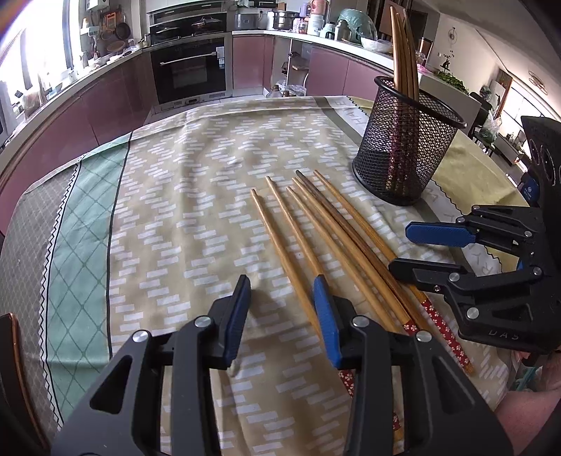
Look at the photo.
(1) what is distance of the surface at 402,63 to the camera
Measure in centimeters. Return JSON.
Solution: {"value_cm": 14.0}
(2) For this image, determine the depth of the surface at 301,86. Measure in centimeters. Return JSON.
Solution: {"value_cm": 138.4}
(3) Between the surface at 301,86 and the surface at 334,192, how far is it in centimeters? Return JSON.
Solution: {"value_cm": 159.0}
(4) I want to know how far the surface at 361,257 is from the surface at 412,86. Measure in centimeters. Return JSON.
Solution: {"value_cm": 17.0}
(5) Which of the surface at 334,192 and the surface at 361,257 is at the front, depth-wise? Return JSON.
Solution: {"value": "surface at 361,257"}
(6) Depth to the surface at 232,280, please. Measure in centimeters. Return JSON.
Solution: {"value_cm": 13.0}
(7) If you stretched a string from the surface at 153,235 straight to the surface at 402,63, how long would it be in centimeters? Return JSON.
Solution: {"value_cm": 27.1}
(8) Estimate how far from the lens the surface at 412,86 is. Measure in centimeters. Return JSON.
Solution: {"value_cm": 14.5}
